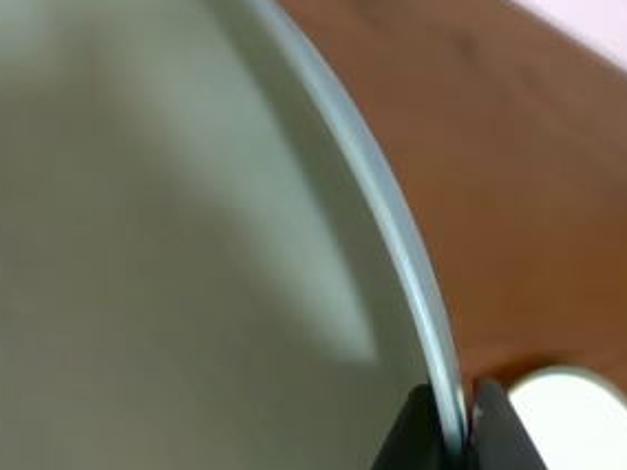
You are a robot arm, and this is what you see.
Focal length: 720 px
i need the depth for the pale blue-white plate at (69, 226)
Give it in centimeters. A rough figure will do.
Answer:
14
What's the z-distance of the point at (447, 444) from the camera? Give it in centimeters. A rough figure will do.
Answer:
8
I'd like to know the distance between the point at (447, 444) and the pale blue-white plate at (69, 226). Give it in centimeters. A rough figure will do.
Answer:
9
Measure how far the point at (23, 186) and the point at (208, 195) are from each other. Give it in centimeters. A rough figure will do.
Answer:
4
